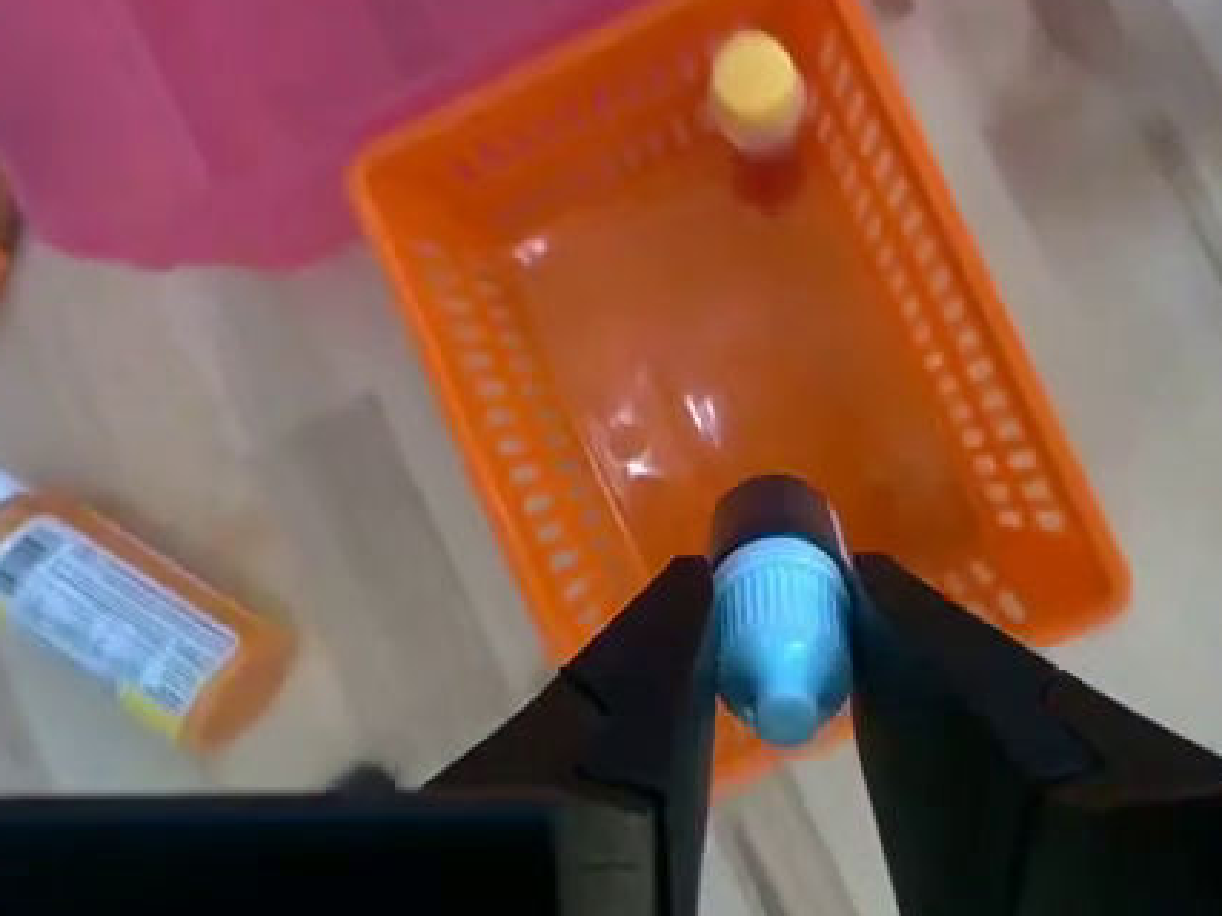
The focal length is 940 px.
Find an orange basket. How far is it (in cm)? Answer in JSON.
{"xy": [688, 339], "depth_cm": 24.4}
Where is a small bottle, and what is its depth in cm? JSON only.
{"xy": [70, 582], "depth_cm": 22.9}
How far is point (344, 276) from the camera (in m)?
0.26
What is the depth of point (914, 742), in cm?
8.1
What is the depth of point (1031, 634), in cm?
18.5
